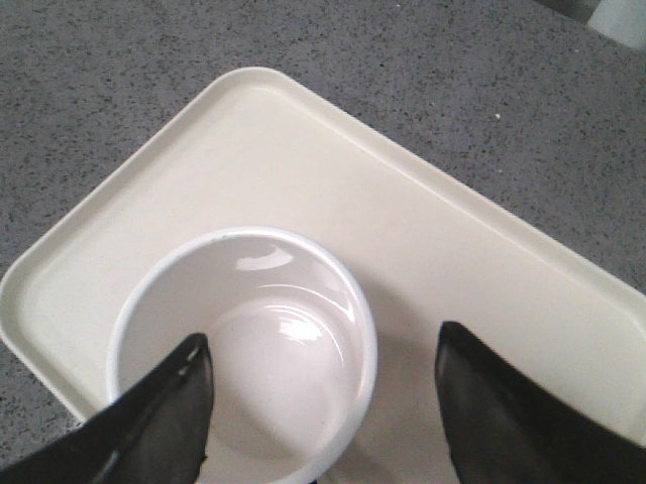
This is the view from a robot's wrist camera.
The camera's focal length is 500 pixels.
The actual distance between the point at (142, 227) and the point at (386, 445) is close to 7.1 inches.
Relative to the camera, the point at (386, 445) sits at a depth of 9.5 inches.
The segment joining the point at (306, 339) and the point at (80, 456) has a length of 7.8 inches.
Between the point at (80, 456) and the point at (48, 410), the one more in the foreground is the point at (80, 456).
